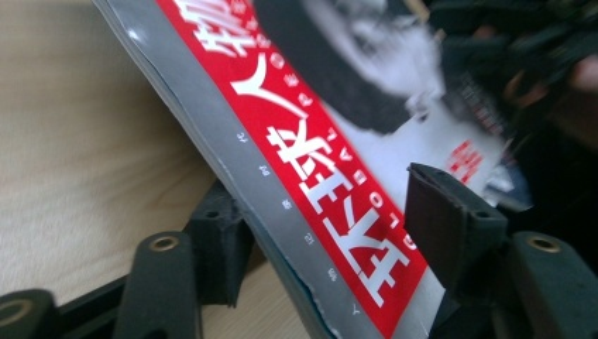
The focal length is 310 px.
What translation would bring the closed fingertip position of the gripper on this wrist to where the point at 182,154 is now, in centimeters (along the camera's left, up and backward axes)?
(6.4, 1.4, -2.9)

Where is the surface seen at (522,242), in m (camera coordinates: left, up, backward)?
(-0.047, -0.015, -0.064)

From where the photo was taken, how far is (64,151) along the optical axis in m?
0.116

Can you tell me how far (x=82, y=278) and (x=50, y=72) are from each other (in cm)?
8.5

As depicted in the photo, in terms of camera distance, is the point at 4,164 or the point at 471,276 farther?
the point at 4,164

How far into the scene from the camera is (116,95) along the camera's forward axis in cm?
13.6

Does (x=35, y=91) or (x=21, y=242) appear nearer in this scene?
(x=21, y=242)

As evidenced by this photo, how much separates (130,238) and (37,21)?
0.102 meters

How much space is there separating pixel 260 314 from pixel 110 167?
3.51 inches

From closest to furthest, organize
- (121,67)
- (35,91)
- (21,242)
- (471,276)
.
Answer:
(471,276) < (21,242) < (35,91) < (121,67)

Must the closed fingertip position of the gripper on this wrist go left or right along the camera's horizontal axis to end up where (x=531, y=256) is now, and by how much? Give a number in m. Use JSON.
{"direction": "right", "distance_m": 0.037}

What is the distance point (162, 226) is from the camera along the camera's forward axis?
0.125 metres

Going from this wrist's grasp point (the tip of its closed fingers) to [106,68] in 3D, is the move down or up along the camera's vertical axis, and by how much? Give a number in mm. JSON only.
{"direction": "up", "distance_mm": 54}

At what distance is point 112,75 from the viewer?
0.139m

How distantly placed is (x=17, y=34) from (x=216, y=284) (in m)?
0.135

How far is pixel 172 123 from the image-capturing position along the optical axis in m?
0.146

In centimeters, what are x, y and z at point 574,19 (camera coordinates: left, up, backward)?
(-18.5, 10.1, -20.5)

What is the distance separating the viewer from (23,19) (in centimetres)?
12.7

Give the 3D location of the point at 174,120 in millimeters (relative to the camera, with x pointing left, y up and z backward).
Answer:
(60, 23, -147)

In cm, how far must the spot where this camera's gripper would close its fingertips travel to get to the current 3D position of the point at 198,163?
6.7

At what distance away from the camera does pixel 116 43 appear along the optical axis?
14.6cm

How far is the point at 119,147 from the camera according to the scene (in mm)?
128

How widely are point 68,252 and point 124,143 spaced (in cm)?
4.7

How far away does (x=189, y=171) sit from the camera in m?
0.141

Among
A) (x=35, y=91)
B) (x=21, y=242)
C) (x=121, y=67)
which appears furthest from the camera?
(x=121, y=67)

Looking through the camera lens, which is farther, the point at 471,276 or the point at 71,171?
the point at 71,171
